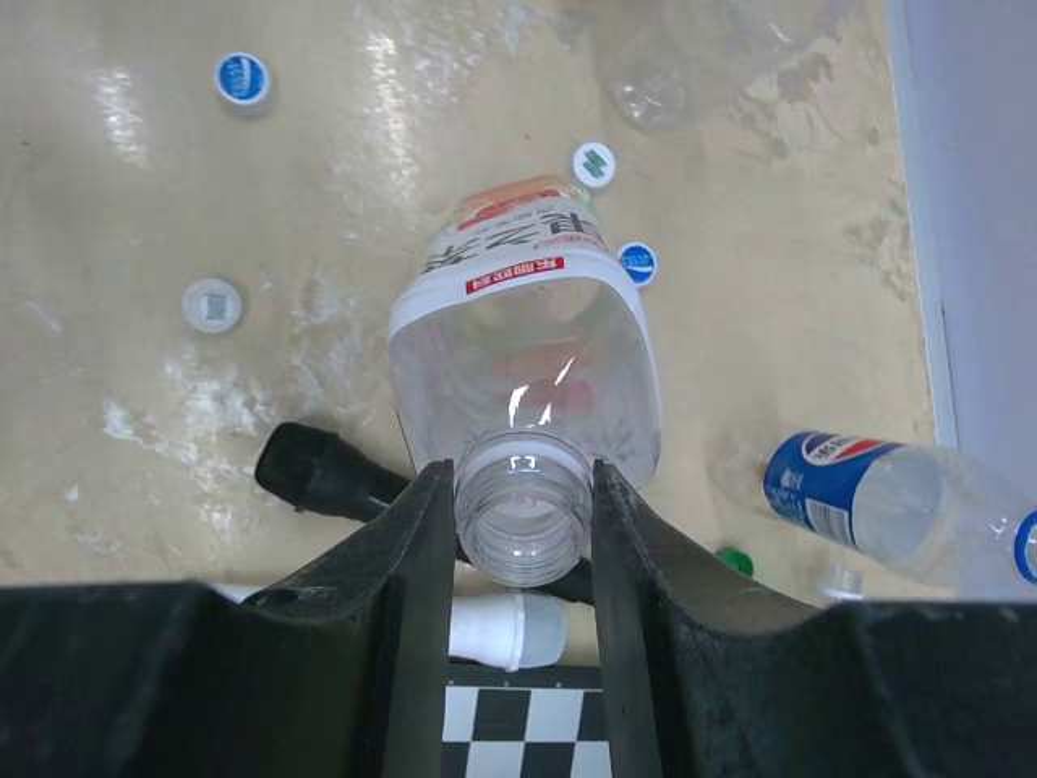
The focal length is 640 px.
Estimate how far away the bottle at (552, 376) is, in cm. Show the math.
True size ≈ 7.1 cm
Edges: (400, 420), (649, 349)
Size in the image = √((649 − 400)² + (420 − 349)²) = 259 px
Depth = focal length × true size ÷ size in the image = 640 × 7.1 ÷ 259 = 17.5 cm
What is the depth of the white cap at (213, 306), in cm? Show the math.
True size ≈ 3.4 cm
Edges: (182, 306), (242, 306)
Size in the image = 242 − 182 = 60 px
Depth = focal length × true size ÷ size in the image = 640 × 3.4 ÷ 60 = 36.3 cm
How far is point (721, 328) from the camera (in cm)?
45.0
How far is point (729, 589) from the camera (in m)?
0.074
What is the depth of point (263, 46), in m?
0.370
